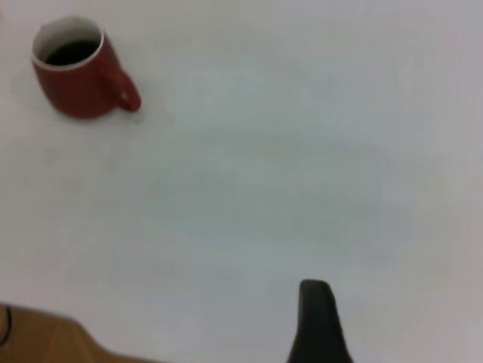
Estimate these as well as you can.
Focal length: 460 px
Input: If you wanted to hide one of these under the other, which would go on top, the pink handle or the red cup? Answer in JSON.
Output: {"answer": "the red cup"}
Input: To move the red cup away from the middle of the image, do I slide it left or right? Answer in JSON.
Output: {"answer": "left"}
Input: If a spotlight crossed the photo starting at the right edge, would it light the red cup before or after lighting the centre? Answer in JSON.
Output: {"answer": "after"}
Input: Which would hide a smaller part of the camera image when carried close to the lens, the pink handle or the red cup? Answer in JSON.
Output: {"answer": "the pink handle"}
